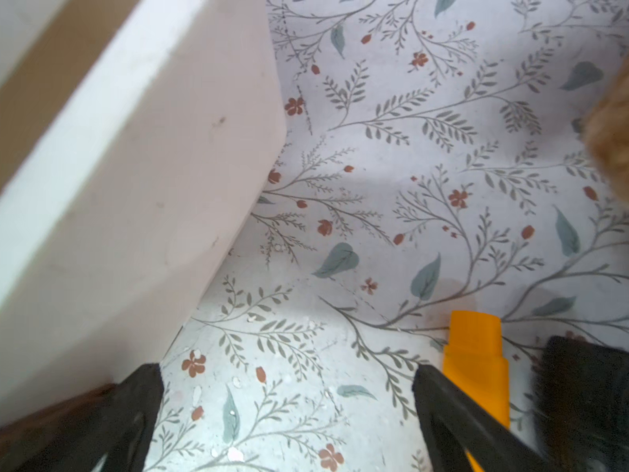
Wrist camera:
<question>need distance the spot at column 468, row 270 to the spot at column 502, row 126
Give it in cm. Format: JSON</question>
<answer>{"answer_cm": 10.7}</answer>
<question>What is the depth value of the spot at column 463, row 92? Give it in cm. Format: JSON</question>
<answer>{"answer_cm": 21.9}</answer>
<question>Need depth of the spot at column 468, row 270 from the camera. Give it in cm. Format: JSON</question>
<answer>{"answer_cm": 19.2}</answer>
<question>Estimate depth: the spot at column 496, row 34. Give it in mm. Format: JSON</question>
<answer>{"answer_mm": 229}</answer>
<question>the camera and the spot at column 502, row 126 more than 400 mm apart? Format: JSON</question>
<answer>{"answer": false}</answer>
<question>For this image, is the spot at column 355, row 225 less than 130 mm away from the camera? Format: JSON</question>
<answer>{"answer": false}</answer>
